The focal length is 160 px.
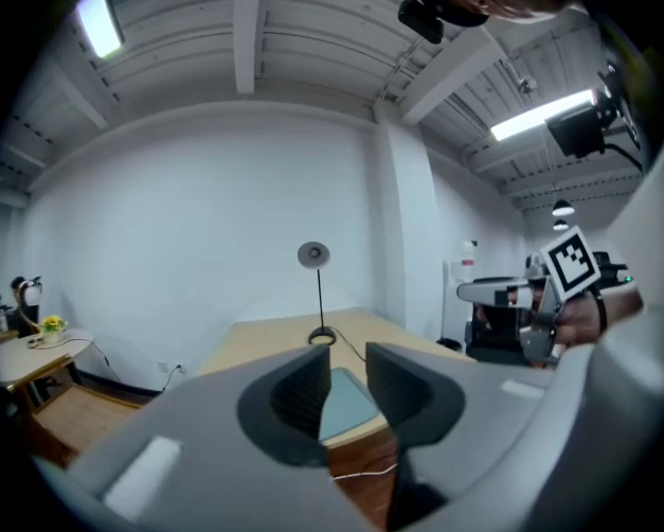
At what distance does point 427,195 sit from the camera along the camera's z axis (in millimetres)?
1258

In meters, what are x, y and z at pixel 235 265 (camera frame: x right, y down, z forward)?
(-0.645, -0.004, 0.980)

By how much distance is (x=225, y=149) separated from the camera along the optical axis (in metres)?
0.931

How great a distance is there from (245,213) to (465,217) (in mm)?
2694

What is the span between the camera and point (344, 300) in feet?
3.983

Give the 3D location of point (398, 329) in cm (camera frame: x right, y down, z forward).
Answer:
(38.1, 36.2, 83.7)

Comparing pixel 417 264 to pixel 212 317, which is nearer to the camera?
pixel 212 317

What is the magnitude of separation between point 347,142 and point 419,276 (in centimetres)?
134.4

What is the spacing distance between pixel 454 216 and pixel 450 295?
111.8 cm

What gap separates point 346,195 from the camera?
1.236m

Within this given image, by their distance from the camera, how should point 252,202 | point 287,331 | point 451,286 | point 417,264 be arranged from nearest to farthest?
point 287,331
point 252,202
point 417,264
point 451,286

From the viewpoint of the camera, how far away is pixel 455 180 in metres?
1.837

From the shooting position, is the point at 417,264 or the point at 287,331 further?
the point at 417,264

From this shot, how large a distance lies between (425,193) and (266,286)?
153.1cm

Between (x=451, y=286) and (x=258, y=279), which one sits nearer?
(x=258, y=279)

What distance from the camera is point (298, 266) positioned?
111.2 cm

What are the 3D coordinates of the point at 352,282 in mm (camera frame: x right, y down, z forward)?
(158, 129, 1241)

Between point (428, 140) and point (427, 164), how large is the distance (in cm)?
87.9

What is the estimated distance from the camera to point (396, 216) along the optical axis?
3.898 ft

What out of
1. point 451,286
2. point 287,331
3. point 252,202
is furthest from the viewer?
point 451,286

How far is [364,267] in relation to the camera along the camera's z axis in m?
1.281

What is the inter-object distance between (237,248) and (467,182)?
3.273 metres

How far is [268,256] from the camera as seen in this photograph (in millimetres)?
1050
